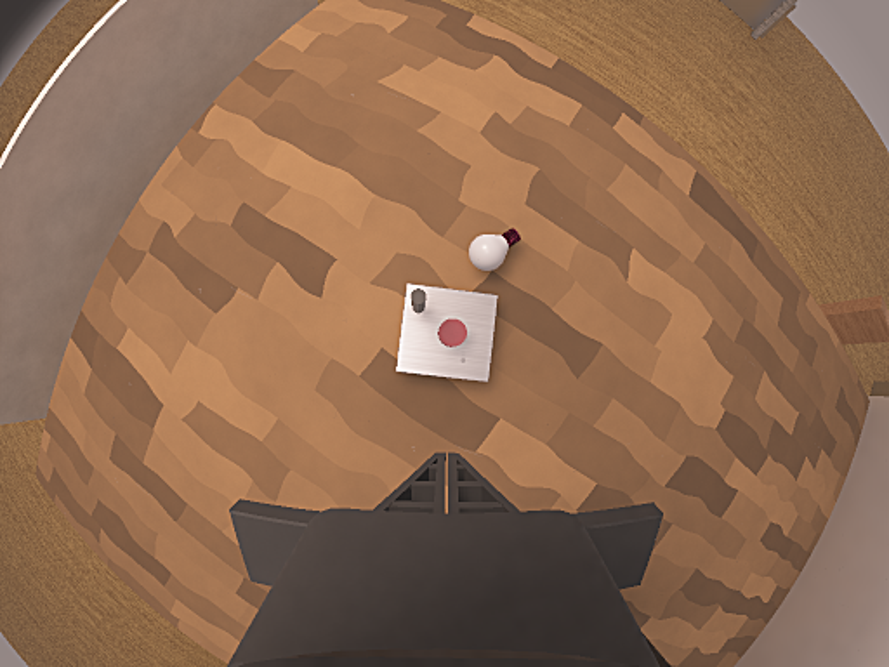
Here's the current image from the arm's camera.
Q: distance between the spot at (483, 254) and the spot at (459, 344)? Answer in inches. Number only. 3
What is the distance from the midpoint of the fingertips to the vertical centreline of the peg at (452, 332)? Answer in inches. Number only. 2
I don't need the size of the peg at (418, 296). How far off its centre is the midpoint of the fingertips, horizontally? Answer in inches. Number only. 3
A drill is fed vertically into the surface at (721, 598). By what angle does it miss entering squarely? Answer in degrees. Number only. 0
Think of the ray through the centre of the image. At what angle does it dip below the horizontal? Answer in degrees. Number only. 85
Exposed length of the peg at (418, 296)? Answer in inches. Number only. 2
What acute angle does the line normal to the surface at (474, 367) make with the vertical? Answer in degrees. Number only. 1
